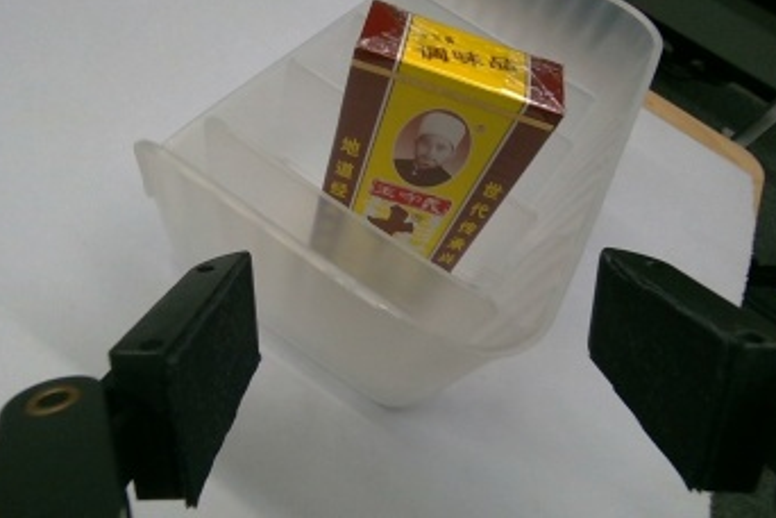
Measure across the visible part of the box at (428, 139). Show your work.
True size ≈ 5.9 cm
Opposite edges: (341, 109), (521, 173)
Size in the image = sqrt((521 - 341)^2 + (173 - 109)^2) = 191 px
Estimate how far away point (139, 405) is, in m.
0.064
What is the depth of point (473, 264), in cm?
24.0
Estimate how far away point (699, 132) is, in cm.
43.2
